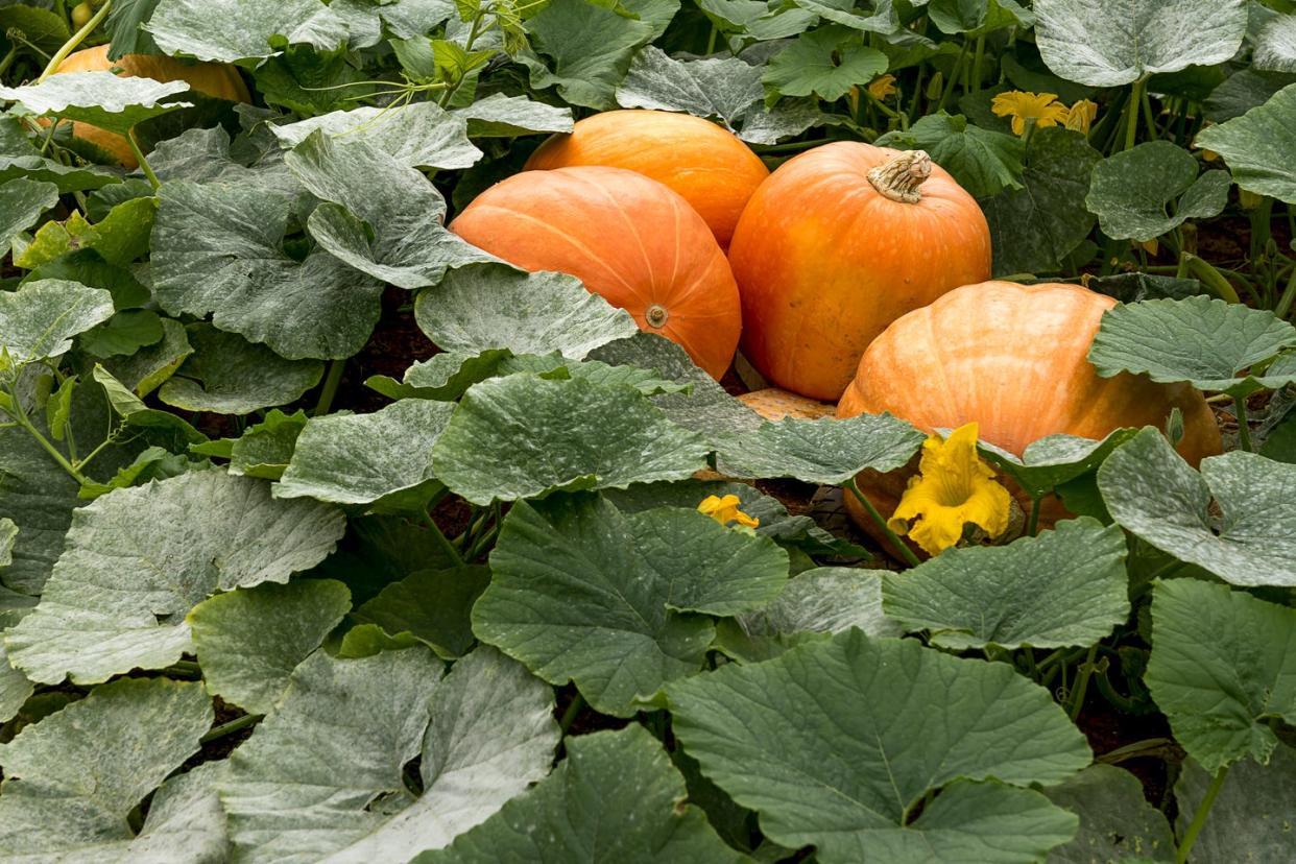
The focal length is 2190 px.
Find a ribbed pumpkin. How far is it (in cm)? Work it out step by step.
Position in the image: (1008, 377)
Edge pixels: (858, 375), (1203, 398)
Apparent size = √((1203 − 858)² + (398 − 375)²) = 346 px
Actual size ≈ 31.6 cm
Depth = focal length × actual size / apparent size = 2190 × 31.6 / 346 = 200.0 cm
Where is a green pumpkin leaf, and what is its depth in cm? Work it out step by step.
Position in the image: (619, 594)
Edge pixels: (473, 606), (785, 578)
Apparent size = √((785 − 473)² + (606 − 578)²) = 313 px
Actual size ≈ 22.8 cm
Depth = focal length × actual size / apparent size = 2190 × 22.8 / 313 = 159.5 cm
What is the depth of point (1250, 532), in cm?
162.2
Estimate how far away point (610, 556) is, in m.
1.611
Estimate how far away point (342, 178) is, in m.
2.070
